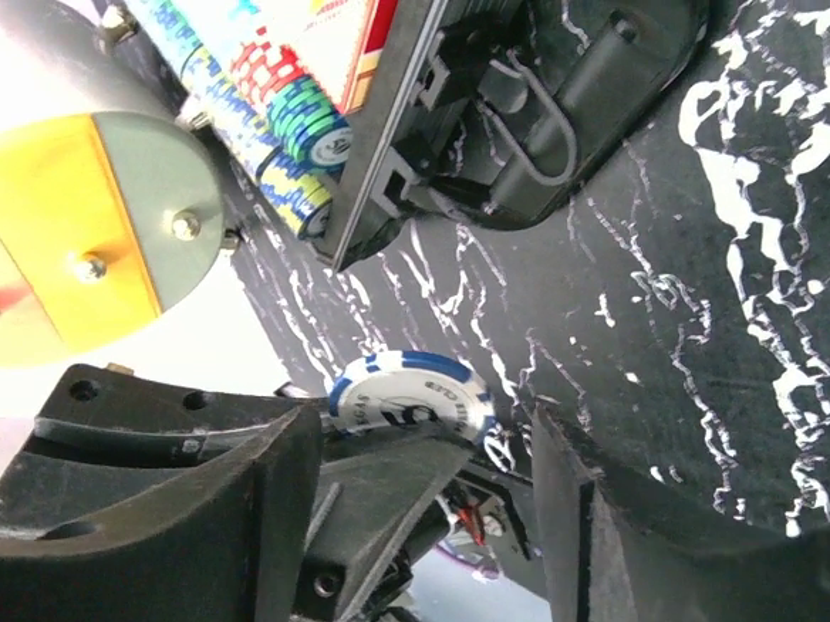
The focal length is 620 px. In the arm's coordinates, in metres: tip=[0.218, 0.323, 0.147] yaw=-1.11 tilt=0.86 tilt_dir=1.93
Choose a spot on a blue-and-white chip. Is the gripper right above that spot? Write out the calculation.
Blue-and-white chip: pixel (402, 386)
Going straight down, the gripper lands at: (423, 419)
Offset right in the picture ~ -0.003 m
Offset up in the picture ~ 0.013 m
Picture right, in the arm's axes = (cos(yaw), sin(yaw)) = (cos(-1.11), sin(-1.11)) = (0.445, -0.896)
Picture up, in the arm's axes = (-sin(yaw), cos(yaw)) = (0.896, 0.445)
Move = offset right * picture right + offset up * picture up = -0.003 * (0.445, -0.896) + 0.013 * (0.896, 0.445) = (0.010, 0.008) m
Target = tip + move = (0.218, 0.323) + (0.010, 0.008) = (0.228, 0.331) m
Length of the move = sqrt(0.010**2 + 0.008**2) = 0.013 m
Lined up (within 0.02 m)? 0.013 < 0.02, so yes
